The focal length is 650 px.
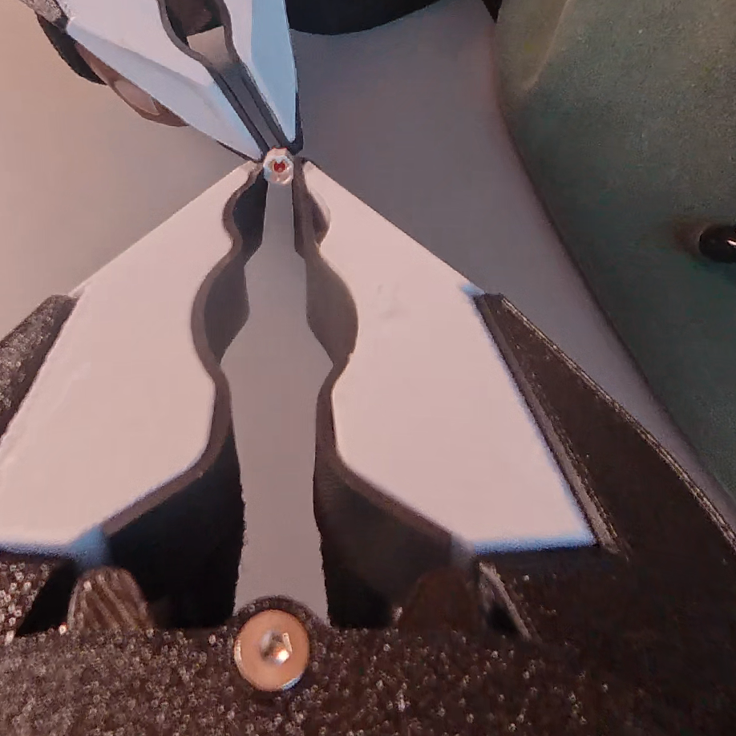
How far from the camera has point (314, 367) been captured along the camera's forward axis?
22.7 cm

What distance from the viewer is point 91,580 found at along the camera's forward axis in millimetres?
63

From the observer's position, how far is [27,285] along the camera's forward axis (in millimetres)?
218

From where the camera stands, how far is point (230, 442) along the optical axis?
78 millimetres

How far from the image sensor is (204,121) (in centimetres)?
15.4

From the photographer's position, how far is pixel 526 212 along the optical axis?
10.84 inches

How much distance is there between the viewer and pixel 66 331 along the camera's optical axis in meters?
0.09

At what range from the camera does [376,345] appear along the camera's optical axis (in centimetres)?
9.0

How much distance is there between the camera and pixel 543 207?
0.28 metres

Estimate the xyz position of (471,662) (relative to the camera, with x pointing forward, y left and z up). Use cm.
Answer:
(5.8, -0.8, -2.2)

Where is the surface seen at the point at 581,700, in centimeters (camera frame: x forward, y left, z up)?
(5.8, -1.5, -2.4)
